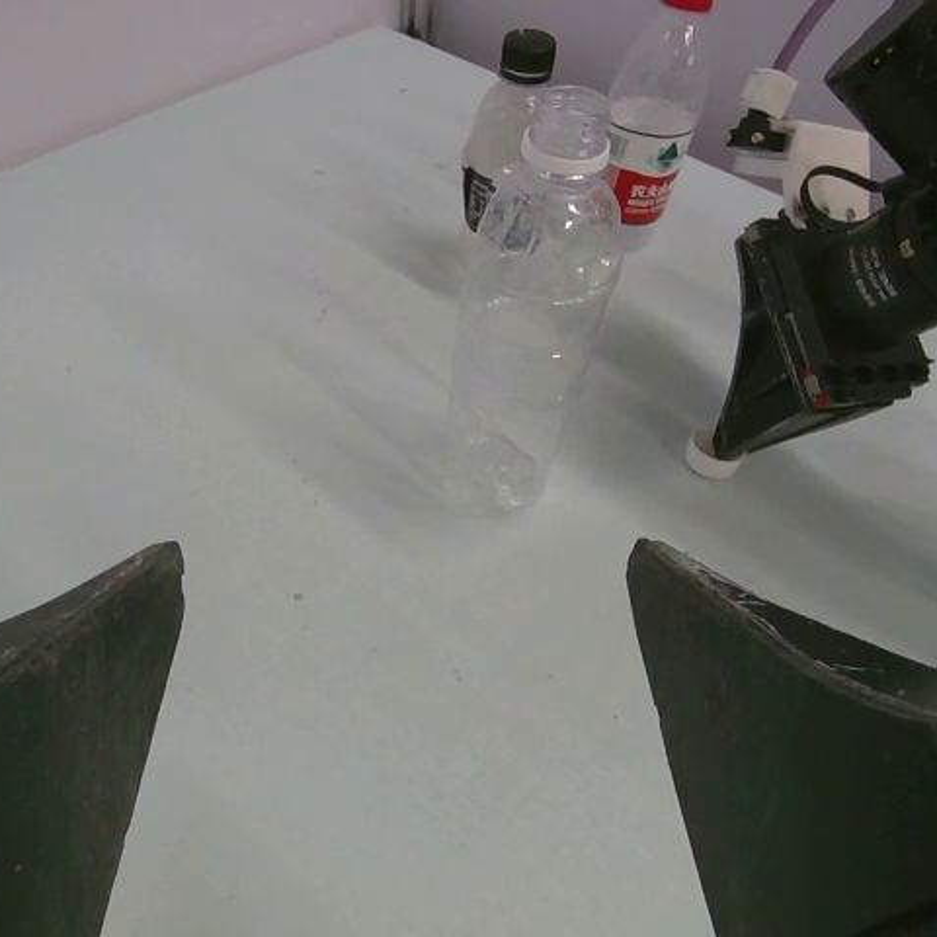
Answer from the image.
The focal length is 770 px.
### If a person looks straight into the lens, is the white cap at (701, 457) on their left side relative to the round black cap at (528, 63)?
Yes

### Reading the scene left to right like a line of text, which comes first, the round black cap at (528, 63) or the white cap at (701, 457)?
The round black cap

